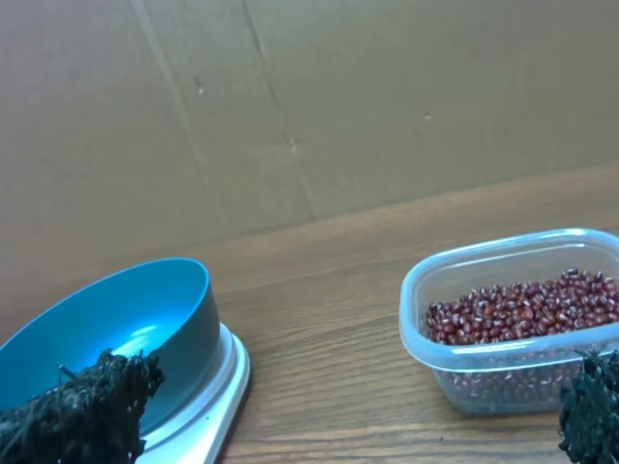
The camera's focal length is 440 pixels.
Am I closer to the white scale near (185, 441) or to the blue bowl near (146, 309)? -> The white scale
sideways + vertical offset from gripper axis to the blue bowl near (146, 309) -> 203 mm left; 172 mm down
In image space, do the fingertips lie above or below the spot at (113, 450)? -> Above
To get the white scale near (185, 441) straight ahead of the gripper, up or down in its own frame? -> Down
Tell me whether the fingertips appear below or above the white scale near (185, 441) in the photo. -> Above
